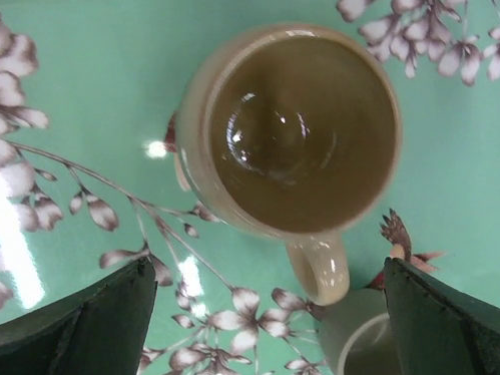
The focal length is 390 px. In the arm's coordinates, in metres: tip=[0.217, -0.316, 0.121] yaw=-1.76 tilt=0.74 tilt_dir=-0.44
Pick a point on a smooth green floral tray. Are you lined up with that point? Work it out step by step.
Smooth green floral tray: pixel (92, 107)
Where the gripper would land if it went straight down: (235, 223)
Error right in the image ~ -0.079 m
Error up in the image ~ 0.069 m
Image right, in the arm's axes = (cos(yaw), sin(yaw)) = (cos(-1.76), sin(-1.76)) = (-0.188, -0.982)
Image up, in the arm's axes = (-sin(yaw), cos(yaw)) = (0.982, -0.188)
Move = error right * image right + error up * image up = -0.079 * (-0.188, -0.982) + 0.069 * (0.982, -0.188) = (0.083, 0.065) m
New position = tip + move = (0.217, -0.316) + (0.083, 0.065) = (0.300, -0.251) m
Length of the move = sqrt(0.083**2 + 0.065**2) = 0.105 m
Lined up (within 0.02 m)? 0.105 >= 0.02, so no
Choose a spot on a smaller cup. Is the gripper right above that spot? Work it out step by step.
Smaller cup: pixel (372, 352)
Where the gripper would land if it went straight down: (235, 223)
Error right in the image ~ 0.095 m
Error up in the image ~ -0.095 m
Image right, in the arm's axes = (cos(yaw), sin(yaw)) = (cos(-1.76), sin(-1.76)) = (-0.188, -0.982)
Image up, in the arm's axes = (-sin(yaw), cos(yaw)) = (0.982, -0.188)
Move = error right * image right + error up * image up = 0.095 * (-0.188, -0.982) + (-0.095) * (0.982, -0.188) = (-0.111, -0.075) m
New position = tip + move = (0.217, -0.316) + (-0.111, -0.075) = (0.106, -0.391) m
Length of the move = sqrt((-0.111)**2 + (-0.075)**2) = 0.134 m
Lined up (within 0.02 m)? 0.134 >= 0.02, so no
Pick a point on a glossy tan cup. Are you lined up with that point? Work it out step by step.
Glossy tan cup: pixel (292, 126)
Where the gripper would land if it went straight down: (235, 223)
Error right in the image ~ 0.033 m
Error up in the image ~ 0.058 m
Image right, in the arm's axes = (cos(yaw), sin(yaw)) = (cos(-1.76), sin(-1.76)) = (-0.188, -0.982)
Image up, in the arm's axes = (-sin(yaw), cos(yaw)) = (0.982, -0.188)
Move = error right * image right + error up * image up = 0.033 * (-0.188, -0.982) + 0.058 * (0.982, -0.188) = (0.051, -0.043) m
New position = tip + move = (0.217, -0.316) + (0.051, -0.043) = (0.268, -0.359) m
Length of the move = sqrt(0.051**2 + (-0.043)**2) = 0.067 m
Lined up (within 0.02 m)? 0.067 >= 0.02, so no
